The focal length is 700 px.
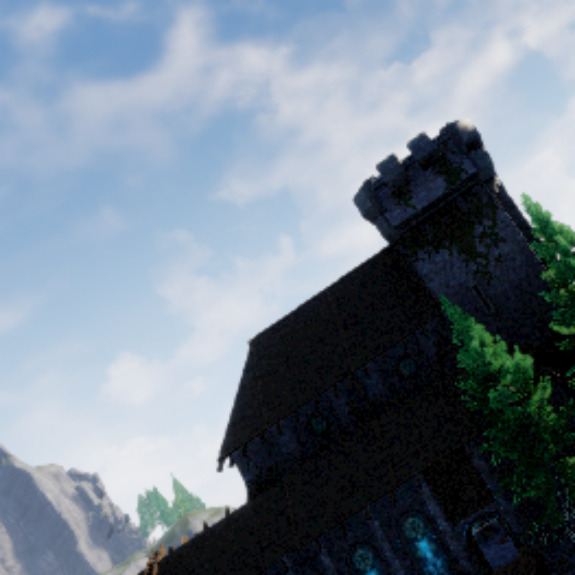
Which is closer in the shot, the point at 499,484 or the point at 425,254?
the point at 499,484

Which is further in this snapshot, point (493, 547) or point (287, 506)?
point (493, 547)

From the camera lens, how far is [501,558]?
126 feet

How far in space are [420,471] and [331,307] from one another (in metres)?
11.8

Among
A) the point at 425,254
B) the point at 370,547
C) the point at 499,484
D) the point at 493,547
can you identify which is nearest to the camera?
the point at 499,484

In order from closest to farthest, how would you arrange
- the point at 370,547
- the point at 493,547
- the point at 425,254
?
the point at 370,547 < the point at 425,254 < the point at 493,547

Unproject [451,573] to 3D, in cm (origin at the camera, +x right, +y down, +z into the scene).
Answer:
(802, 1305, 3502)

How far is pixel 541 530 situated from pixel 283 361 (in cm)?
1701

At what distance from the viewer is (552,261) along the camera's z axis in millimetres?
31130

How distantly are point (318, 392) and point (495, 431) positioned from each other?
12.6 metres

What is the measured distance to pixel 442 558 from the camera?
35212 mm

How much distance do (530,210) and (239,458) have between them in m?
22.0

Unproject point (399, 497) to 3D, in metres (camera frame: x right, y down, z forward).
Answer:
(5.77, 9.89, 36.10)

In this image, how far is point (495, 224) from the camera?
37477mm

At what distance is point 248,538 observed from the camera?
3972cm

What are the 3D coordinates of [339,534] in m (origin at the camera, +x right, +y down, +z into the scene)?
(2.97, 11.78, 37.23)

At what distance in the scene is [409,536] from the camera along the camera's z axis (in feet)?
118

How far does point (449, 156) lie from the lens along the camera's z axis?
3804 centimetres

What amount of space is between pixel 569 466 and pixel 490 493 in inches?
219

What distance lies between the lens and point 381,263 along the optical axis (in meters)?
42.6

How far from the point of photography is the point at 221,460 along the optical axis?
42853mm

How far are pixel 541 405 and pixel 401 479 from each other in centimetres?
871

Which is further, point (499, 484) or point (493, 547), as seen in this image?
point (493, 547)
